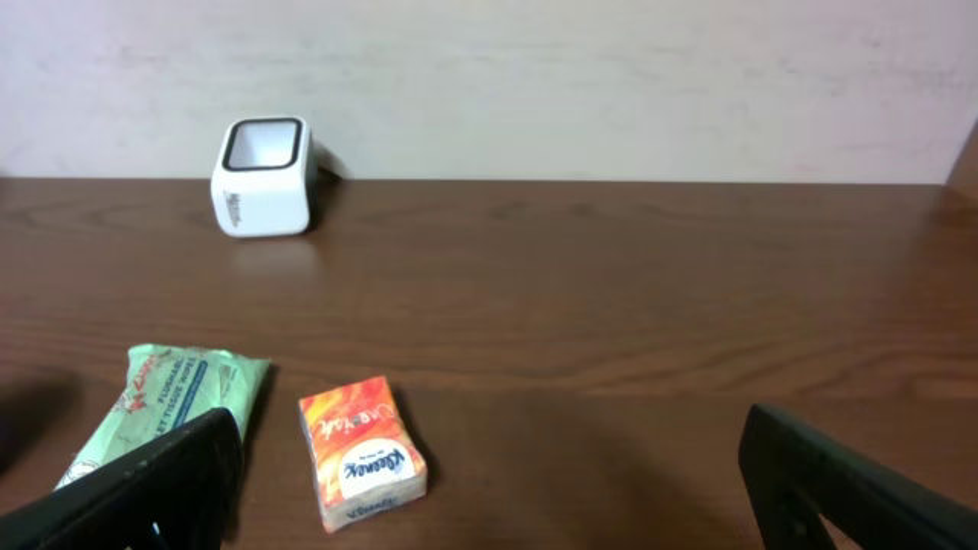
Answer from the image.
The gripper's remaining advance to be level with the white scanner at (263,181) is 37 cm.
Compared with the jaws, the white scanner at (263,181) is off to the left.
